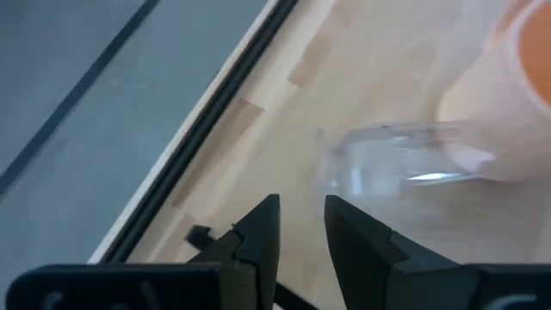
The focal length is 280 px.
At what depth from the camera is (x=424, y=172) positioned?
20.0cm

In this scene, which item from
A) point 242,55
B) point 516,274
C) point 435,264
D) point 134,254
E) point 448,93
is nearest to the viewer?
point 516,274

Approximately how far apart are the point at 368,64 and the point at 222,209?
0.237 m

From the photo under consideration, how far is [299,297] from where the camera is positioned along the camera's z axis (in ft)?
0.513

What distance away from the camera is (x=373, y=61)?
0.768 ft

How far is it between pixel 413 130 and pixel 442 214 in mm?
63

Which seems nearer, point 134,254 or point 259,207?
point 259,207

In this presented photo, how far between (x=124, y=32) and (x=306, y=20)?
1470 mm

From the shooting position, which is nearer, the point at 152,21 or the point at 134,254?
the point at 134,254

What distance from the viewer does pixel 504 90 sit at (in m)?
0.134

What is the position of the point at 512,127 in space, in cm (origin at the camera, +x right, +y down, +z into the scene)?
(11.8, -1.5, 13.8)

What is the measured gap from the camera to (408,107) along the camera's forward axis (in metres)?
0.220

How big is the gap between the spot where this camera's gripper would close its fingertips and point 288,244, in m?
0.096

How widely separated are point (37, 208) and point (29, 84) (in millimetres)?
677

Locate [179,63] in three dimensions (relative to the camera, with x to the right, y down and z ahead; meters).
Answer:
(-0.502, -0.482, 1.417)

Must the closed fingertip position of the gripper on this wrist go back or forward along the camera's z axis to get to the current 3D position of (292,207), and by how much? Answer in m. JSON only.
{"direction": "forward", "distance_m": 0.095}

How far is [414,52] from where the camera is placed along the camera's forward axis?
234 mm

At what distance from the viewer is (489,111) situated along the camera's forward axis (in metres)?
0.147

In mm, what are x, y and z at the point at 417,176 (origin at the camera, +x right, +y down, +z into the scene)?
(100, 14, 199)

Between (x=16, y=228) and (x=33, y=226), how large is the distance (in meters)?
0.074

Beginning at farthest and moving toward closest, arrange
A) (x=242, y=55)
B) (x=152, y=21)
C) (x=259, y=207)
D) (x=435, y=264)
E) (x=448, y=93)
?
1. (x=152, y=21)
2. (x=242, y=55)
3. (x=448, y=93)
4. (x=259, y=207)
5. (x=435, y=264)

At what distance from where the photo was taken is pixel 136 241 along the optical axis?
0.345m

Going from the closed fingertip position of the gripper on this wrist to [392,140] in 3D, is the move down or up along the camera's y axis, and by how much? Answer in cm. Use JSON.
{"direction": "up", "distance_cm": 3.2}

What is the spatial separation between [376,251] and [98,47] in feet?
6.052

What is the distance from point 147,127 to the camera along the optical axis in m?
1.335

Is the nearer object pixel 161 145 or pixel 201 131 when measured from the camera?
pixel 201 131

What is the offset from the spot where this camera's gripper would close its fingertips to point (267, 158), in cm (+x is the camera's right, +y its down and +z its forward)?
(-1.8, -1.8, 10.7)
